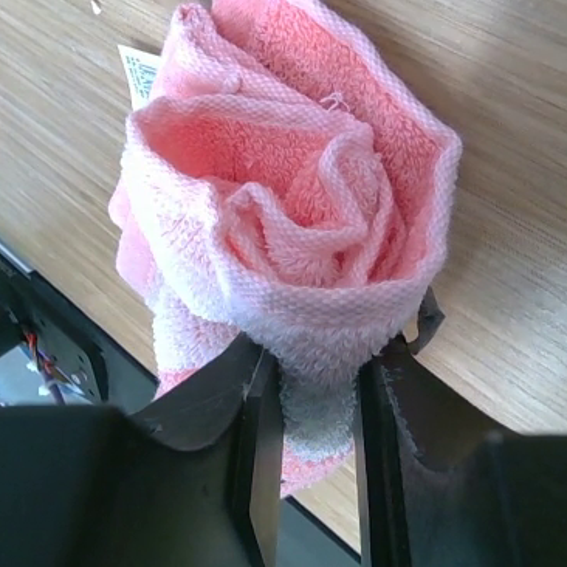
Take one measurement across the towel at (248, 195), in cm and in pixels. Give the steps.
Actual size ≈ 6.9 cm
Endpoints: (126, 135), (427, 284)
Size in the image = √((427 − 126)² + (284 − 135)²) = 336 px
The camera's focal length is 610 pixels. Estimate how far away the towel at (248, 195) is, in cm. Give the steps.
Distance = focal length × actual size ÷ size in the image = 610 × 6.9 ÷ 336 = 12.5 cm
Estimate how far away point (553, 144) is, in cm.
11.4
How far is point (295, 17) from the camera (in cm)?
13.3
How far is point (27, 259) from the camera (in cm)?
37.7
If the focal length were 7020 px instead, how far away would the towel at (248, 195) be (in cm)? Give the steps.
Distance = focal length × actual size ÷ size in the image = 7020 × 6.9 ÷ 336 = 144.2 cm
